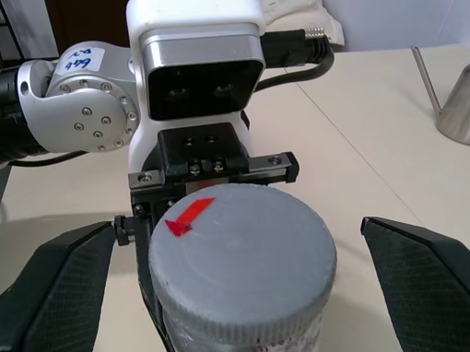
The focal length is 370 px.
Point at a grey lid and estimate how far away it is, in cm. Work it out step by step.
Pixel: (241, 254)
Opposite edges: (149, 264), (335, 264)
Span in the image = 335 - 149 = 186 px
Actual span: about 4.6 cm
Distance = focal length * actual span / span in the image = 370 * 4.6 / 186 = 9.2 cm
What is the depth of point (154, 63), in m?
0.12
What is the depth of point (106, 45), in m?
0.23
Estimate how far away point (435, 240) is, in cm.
7.8
